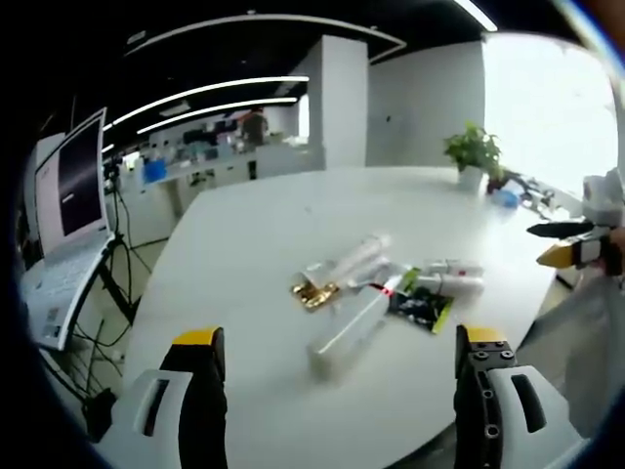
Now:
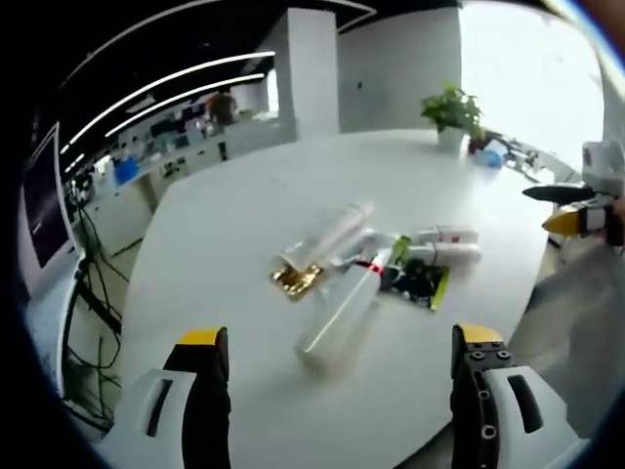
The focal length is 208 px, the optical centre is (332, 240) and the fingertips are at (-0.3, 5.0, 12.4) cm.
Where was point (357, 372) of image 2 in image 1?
[361, 380]
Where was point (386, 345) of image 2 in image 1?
[389, 359]
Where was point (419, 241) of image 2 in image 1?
[428, 272]
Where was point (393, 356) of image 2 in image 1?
[394, 369]
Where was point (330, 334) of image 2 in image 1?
[340, 341]
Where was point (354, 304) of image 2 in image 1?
[363, 321]
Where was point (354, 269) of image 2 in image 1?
[367, 290]
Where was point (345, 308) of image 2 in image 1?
[355, 321]
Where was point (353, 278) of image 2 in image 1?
[365, 298]
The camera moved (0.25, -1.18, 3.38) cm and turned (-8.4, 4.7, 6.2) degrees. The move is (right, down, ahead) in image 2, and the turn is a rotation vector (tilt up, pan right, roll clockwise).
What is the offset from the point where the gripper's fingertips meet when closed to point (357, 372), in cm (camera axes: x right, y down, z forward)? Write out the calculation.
Match in image 1: (361, 380)
Lens distortion: too large to triangulate
Depth by eye ≈ 17.5 cm
Right of the camera ≈ 2.5 cm
Down from the camera ≈ 13.1 cm
From the fingertips = (right, down, depth) − fingertips = (2.5, 13.1, 17.5) − (-0.3, 5.0, 12.4) = (2.8, 8.1, 5.1) cm
Between the fingers? no
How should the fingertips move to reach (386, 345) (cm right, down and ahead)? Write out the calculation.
Match in image 1: (389, 359)
Lens distortion: too large to triangulate
Depth by eye ≈ 19.7 cm
Right of the camera ≈ 5.7 cm
Down from the camera ≈ 11.2 cm
From the fingertips = (right, down, depth) − fingertips = (5.7, 11.2, 19.7) − (-0.3, 5.0, 12.4) = (6.0, 6.2, 7.3) cm
Between the fingers? no
